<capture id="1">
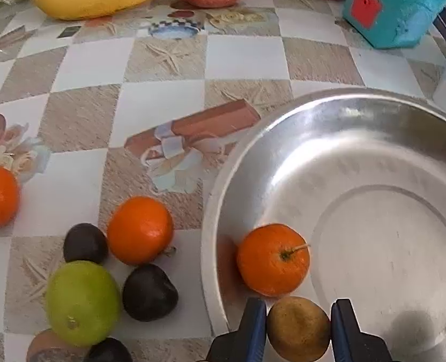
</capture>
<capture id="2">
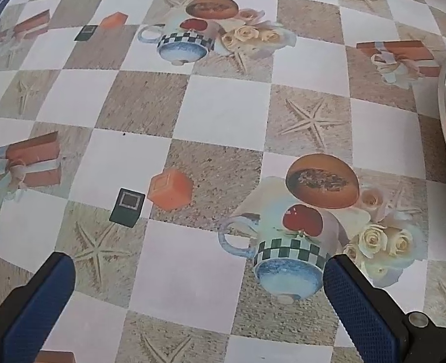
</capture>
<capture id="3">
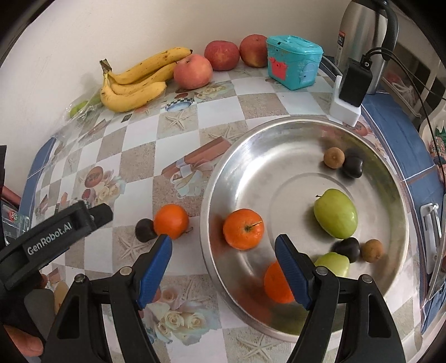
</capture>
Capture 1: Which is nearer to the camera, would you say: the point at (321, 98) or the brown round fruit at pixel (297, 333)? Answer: the brown round fruit at pixel (297, 333)
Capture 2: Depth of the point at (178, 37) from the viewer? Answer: around 9.9 inches
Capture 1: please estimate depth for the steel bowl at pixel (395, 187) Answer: around 8.1 inches
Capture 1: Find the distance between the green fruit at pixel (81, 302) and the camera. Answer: around 4.9 inches
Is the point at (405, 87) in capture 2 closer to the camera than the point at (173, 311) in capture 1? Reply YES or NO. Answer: NO
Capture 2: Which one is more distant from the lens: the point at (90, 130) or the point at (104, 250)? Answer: the point at (90, 130)
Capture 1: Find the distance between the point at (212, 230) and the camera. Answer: around 6.1 inches
